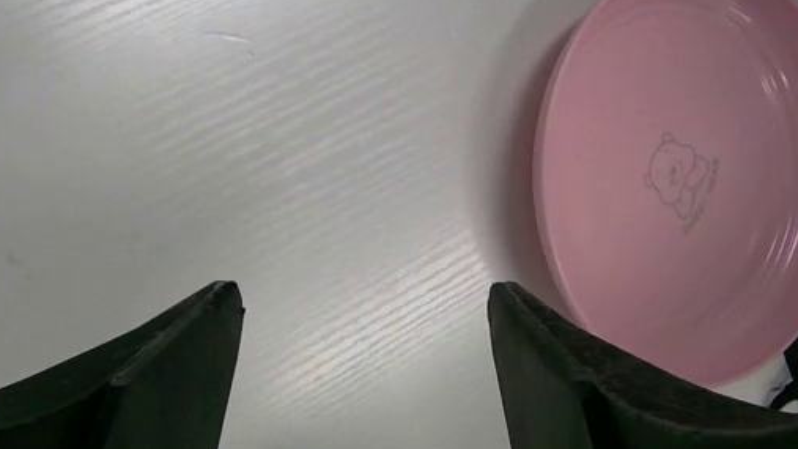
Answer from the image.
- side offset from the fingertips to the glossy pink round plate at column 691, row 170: 0.161 m to the right
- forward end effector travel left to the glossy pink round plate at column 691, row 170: 0.135 m
